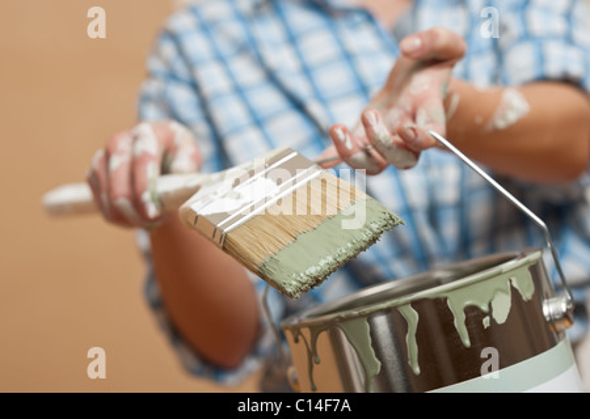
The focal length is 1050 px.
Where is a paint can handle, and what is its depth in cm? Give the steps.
Location: (552, 307)
Endpoints: (432, 131), (570, 322)
Size in the image = √((570 - 432)² + (322 - 131)²) = 236 px
True size ≈ 13.6 cm
Depth = focal length · true size / size in the image = 1050 · 13.6 / 236 = 60.5 cm
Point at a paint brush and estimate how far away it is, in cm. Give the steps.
Location: (266, 216)
Endpoints: (49, 193), (397, 224)
Size in the image = √((397 - 49)² + (224 - 193)²) = 349 px
True size ≈ 20.4 cm
Depth = focal length · true size / size in the image = 1050 · 20.4 / 349 = 61.4 cm
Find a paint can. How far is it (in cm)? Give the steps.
Location: (441, 333)
Endpoints: (289, 346), (569, 320)
Size in the image = √((569 - 289)² + (346 - 320)²) = 281 px
True size ≈ 15.6 cm
Depth = focal length · true size / size in the image = 1050 · 15.6 / 281 = 58.3 cm
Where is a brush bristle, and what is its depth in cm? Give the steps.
Location: (308, 235)
Endpoints: (239, 261), (382, 206)
Size in the image = √((382 - 239)² + (261 - 206)²) = 153 px
True size ≈ 8.7 cm
Depth = focal length · true size / size in the image = 1050 · 8.7 / 153 = 59.7 cm
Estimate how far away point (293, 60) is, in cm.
99.7
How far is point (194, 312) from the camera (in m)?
0.95
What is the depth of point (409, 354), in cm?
57.9
